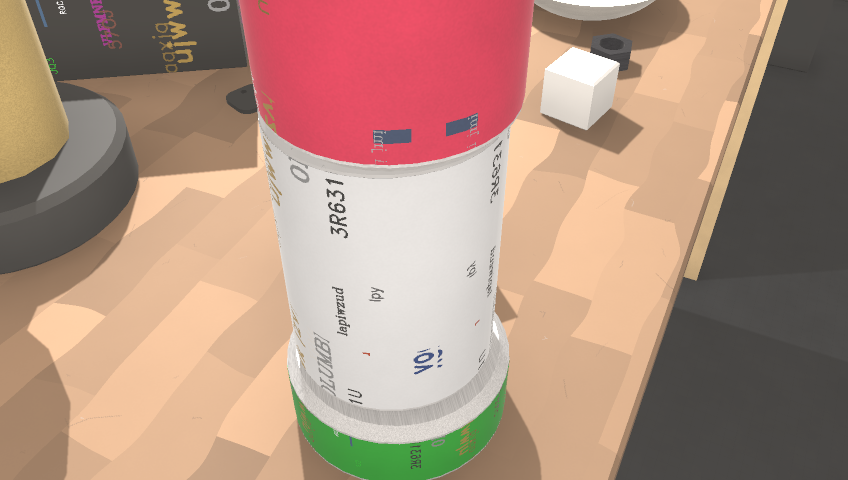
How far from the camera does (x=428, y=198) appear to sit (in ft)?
0.69

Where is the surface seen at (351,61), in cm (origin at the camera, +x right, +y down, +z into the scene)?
(-1.6, -3.9, 17.4)

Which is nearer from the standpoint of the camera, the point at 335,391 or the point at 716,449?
the point at 335,391

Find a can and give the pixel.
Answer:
(389, 271)

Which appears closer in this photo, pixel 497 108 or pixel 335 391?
pixel 497 108

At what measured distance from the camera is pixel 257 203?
417mm

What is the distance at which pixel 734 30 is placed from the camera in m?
0.56

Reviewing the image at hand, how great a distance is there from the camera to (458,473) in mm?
299

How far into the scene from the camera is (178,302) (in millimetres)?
364

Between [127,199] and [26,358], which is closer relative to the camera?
[26,358]

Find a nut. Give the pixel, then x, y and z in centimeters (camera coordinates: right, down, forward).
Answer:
[613,48], at (12.6, -12.7, 52.7)

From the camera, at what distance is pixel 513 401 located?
323 mm

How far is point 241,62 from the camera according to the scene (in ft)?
1.70

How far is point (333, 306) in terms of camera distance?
0.796 ft

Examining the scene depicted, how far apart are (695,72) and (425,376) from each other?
1.133 ft

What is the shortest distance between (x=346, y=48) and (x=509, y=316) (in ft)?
0.68

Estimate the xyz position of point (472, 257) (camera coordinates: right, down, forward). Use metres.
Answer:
(0.015, 0.005, 0.238)

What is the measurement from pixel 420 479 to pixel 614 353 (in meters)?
0.11

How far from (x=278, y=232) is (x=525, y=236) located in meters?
0.18
